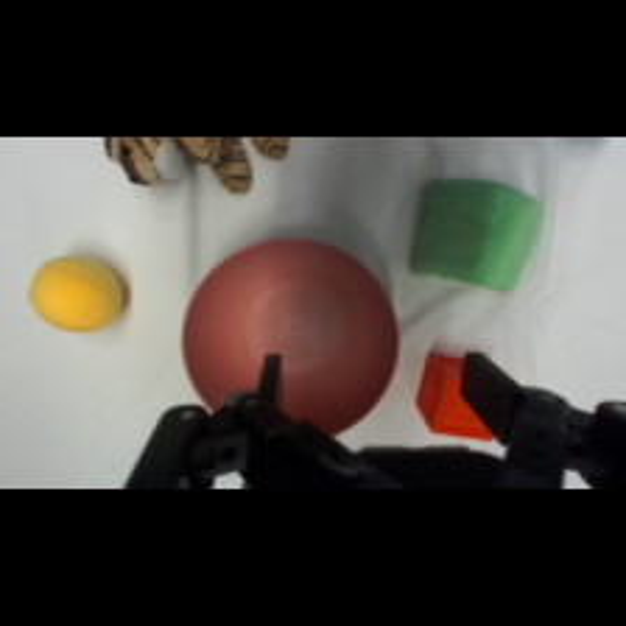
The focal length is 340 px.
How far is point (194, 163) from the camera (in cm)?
30.0
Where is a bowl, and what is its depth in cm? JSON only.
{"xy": [292, 333], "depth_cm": 33.0}
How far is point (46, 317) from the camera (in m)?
0.28
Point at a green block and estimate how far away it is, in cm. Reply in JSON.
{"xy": [476, 233], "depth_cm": 26.5}
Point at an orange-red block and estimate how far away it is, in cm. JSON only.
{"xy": [451, 398], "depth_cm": 29.0}
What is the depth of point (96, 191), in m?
0.31
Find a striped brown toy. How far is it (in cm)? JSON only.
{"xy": [197, 155], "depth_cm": 23.8}
